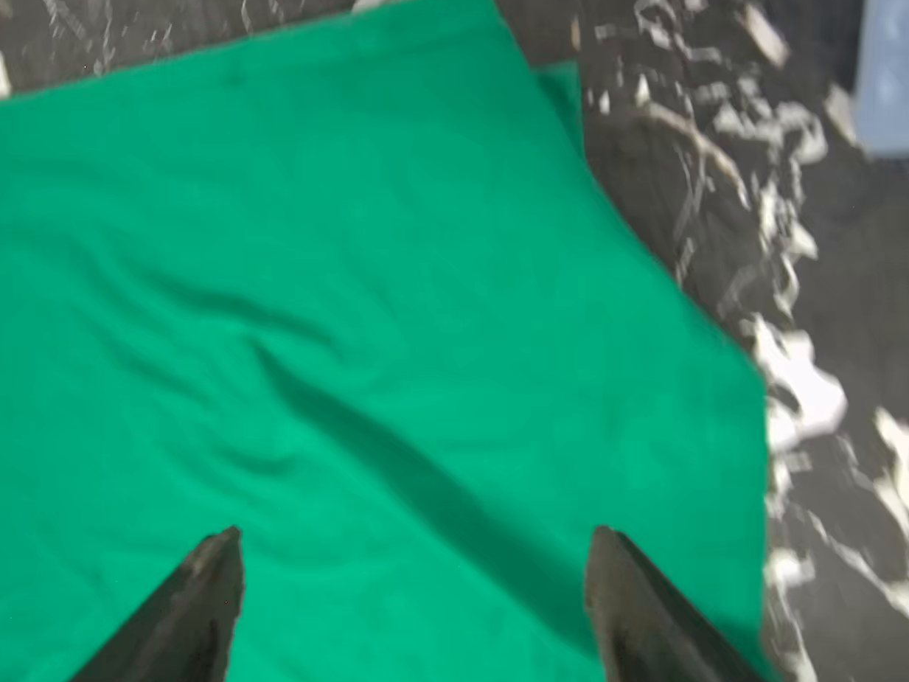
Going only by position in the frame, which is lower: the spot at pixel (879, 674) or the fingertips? the spot at pixel (879, 674)
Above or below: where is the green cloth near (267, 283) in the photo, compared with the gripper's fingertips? above
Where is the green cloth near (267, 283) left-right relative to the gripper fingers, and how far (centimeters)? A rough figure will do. 7 left
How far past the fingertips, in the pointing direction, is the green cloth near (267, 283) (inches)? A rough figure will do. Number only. 5
